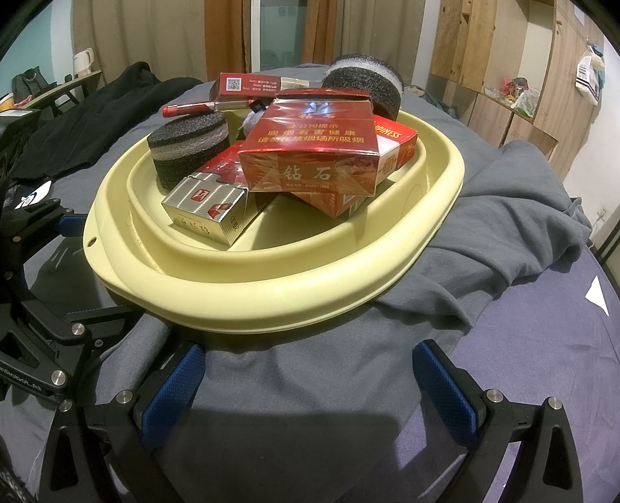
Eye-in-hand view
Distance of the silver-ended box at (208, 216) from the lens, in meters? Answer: 0.134 meters
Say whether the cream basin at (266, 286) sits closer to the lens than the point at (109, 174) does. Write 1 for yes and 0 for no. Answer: 1
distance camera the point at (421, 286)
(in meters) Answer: 0.110 meters
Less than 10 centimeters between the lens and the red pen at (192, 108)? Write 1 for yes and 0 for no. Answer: 0
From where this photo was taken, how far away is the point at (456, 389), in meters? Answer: 0.068 meters
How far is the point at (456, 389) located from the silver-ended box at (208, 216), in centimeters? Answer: 14.2 centimeters
